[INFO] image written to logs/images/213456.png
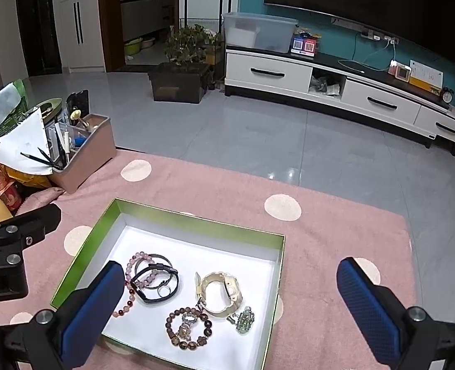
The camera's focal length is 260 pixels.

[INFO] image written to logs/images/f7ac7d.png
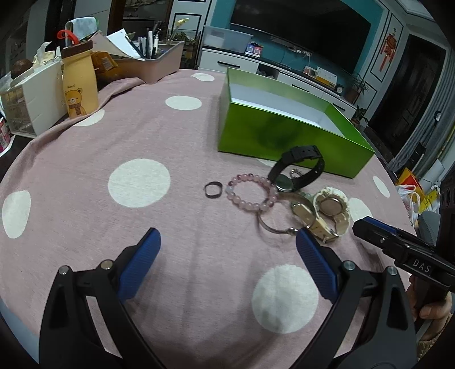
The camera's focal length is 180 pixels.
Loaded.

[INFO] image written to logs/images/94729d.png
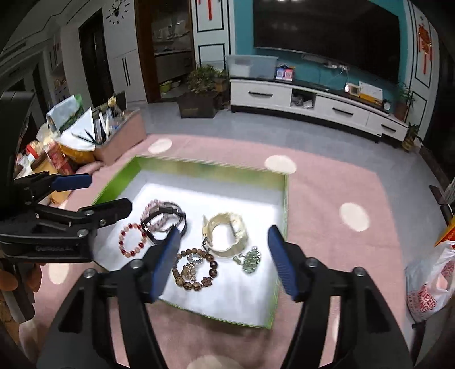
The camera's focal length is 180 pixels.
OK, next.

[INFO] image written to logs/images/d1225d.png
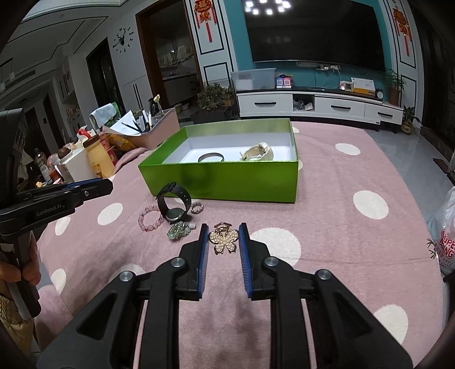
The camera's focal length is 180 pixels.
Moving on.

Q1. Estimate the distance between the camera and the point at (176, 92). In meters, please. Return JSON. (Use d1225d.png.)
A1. {"result_m": 3.07}

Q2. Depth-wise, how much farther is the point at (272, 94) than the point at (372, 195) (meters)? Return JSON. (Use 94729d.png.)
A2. {"result_m": 1.17}

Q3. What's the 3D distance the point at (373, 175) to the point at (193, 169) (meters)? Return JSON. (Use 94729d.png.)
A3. {"result_m": 0.44}

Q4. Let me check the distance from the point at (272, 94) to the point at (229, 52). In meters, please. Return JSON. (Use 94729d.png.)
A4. {"result_m": 0.71}

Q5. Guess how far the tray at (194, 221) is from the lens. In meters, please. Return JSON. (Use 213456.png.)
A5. {"result_m": 0.37}

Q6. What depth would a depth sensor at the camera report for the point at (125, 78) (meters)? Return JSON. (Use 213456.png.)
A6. {"result_m": 2.18}

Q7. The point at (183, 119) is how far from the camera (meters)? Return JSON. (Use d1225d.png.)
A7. {"result_m": 2.76}

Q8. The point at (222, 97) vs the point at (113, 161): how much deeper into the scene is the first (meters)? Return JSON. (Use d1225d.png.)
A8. {"result_m": 1.39}

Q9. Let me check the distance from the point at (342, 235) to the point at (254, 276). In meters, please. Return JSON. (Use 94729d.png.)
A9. {"result_m": 0.17}

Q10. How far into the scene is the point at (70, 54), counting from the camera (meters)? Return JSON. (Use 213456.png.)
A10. {"result_m": 2.28}

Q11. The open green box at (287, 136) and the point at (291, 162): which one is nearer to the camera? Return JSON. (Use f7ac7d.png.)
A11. {"result": "point at (291, 162)"}

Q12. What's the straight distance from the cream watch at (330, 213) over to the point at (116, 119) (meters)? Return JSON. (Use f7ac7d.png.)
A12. {"result_m": 0.35}

